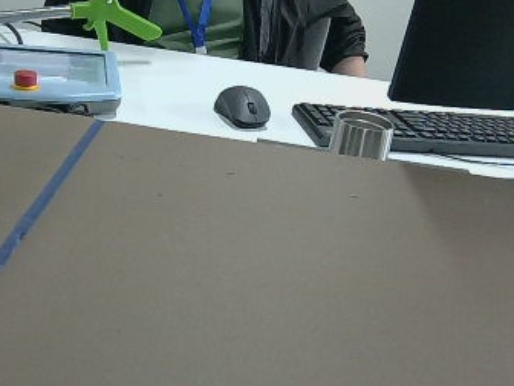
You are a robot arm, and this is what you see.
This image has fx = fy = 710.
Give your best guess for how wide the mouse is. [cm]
7.8 centimetres
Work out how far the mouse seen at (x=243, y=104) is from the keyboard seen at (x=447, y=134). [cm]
29.5 centimetres
